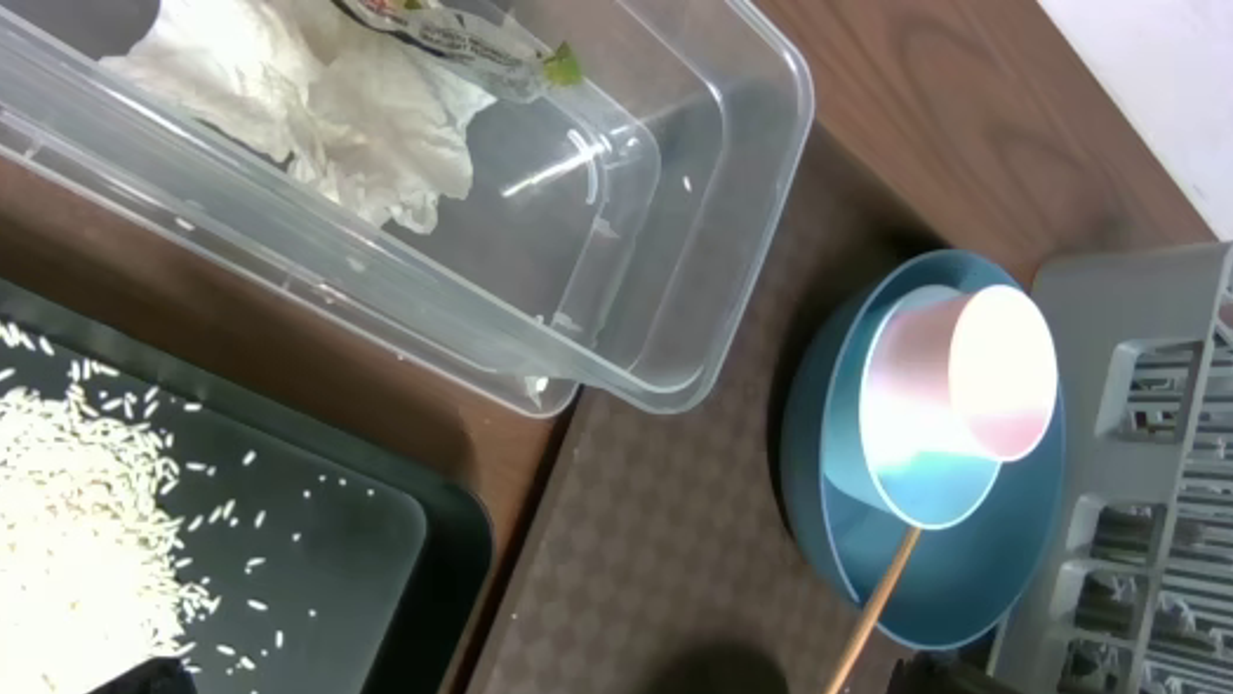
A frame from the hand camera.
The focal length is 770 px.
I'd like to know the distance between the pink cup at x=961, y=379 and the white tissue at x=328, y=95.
Approx. 27.0cm.
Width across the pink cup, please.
Approx. 8.5cm.
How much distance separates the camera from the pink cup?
Approx. 31.8cm.
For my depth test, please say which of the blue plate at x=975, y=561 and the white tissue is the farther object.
The blue plate.
